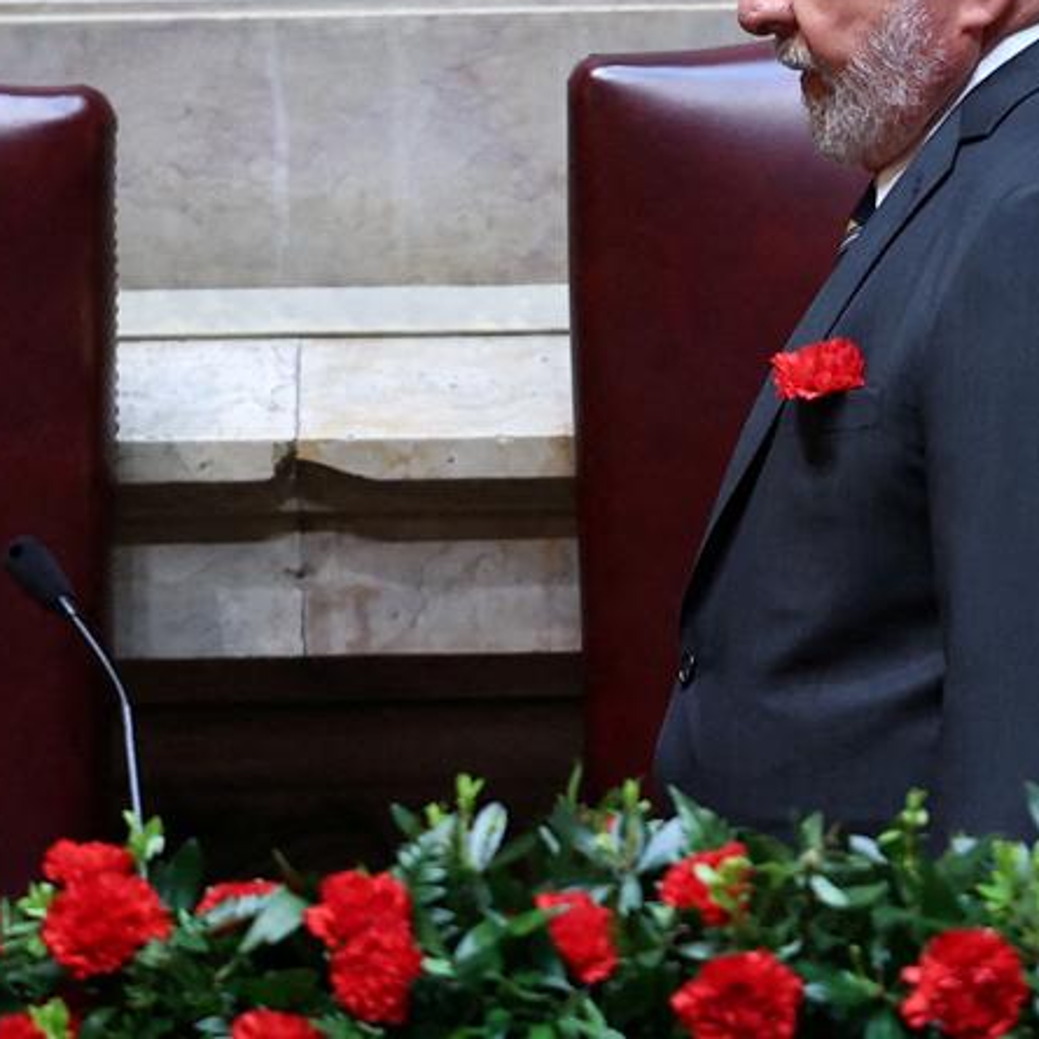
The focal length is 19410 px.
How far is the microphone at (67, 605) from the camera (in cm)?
1106.5
